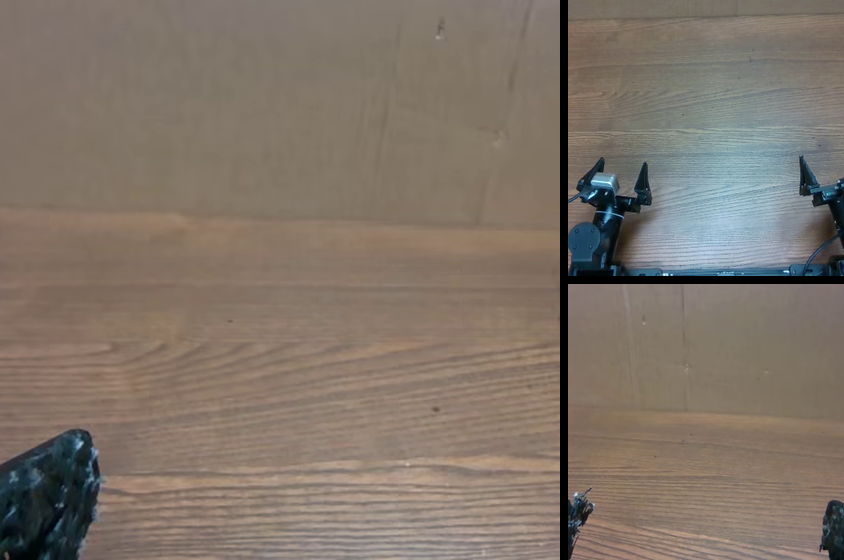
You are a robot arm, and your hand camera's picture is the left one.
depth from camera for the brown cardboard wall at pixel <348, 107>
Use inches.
It's about 22.5 inches away.
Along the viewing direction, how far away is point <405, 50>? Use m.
0.545 meters, roughly.
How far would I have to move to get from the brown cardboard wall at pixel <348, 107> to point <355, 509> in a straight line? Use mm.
Roughly 440 millimeters in a straight line.
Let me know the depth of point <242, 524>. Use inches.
Maybe 10.6 inches.
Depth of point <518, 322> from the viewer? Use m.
Somewhere near 0.445 meters.
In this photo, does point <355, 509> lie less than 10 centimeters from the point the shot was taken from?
no
